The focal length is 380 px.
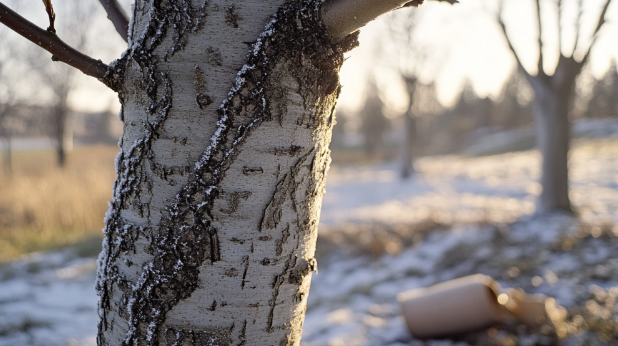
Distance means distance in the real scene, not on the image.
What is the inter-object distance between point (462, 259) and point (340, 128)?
4241 cm

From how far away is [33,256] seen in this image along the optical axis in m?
5.34

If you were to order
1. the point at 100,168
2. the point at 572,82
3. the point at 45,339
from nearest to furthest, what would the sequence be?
the point at 45,339 < the point at 572,82 < the point at 100,168

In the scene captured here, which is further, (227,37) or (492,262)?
(492,262)

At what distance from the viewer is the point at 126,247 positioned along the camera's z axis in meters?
0.82

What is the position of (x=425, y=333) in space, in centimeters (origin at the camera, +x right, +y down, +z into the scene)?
(87, 120, 283)

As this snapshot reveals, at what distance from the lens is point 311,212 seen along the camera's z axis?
2.87ft

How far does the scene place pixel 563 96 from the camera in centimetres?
570

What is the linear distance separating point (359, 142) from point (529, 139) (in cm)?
2940

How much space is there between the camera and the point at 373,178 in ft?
53.0

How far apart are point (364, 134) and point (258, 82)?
36.4 meters

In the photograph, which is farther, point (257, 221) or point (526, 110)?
point (526, 110)

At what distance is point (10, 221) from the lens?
6761 mm

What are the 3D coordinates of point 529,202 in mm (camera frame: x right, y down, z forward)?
(4946, 672, 8453)

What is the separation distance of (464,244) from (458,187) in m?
7.11

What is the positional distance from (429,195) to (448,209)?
254cm

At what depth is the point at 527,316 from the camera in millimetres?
2798

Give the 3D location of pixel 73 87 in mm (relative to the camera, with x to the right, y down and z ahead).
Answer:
(-8707, -3159, 14083)

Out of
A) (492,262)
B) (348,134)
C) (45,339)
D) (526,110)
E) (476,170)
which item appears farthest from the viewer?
(348,134)

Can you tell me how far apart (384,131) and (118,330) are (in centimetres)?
4132

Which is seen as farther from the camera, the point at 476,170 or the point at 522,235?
the point at 476,170

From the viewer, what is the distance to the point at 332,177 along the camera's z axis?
57.8 feet

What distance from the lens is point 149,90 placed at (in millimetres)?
786
